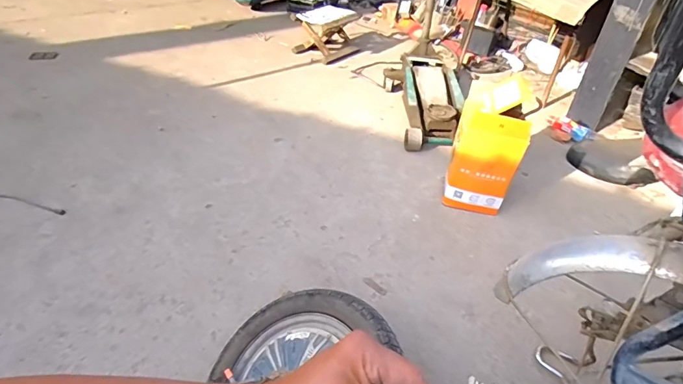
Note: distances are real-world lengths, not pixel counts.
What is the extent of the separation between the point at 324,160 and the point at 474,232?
1.740 ft

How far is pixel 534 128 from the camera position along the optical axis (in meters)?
1.643

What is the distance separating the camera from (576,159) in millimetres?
1332

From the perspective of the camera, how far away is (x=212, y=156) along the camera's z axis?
141.7 cm

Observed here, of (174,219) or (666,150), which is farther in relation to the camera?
(174,219)

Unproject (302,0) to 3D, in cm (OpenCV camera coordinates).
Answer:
(-21.5, -106.9, 228.7)

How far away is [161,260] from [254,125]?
2.319 ft

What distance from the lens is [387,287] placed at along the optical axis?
3.187 ft

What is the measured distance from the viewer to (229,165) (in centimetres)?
134.9

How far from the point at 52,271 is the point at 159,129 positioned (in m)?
0.748

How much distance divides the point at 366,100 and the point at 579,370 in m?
1.191

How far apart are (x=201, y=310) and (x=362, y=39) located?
5.834ft

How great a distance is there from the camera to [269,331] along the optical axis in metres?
0.746

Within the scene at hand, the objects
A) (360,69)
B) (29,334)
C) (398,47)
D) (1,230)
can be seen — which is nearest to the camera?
(29,334)

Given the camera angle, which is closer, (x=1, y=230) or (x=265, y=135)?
(x=1, y=230)

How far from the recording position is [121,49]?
240.2 cm

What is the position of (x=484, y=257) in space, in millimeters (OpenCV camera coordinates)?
(357, 163, 1015)

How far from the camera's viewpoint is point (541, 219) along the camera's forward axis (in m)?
1.144

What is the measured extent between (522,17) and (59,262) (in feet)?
7.759

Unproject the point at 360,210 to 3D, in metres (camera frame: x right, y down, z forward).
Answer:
(0.055, 0.052, 1.174)

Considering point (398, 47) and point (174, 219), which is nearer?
point (174, 219)

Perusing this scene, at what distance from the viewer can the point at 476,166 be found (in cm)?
107.4

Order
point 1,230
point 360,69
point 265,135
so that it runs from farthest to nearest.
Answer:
point 360,69 → point 265,135 → point 1,230
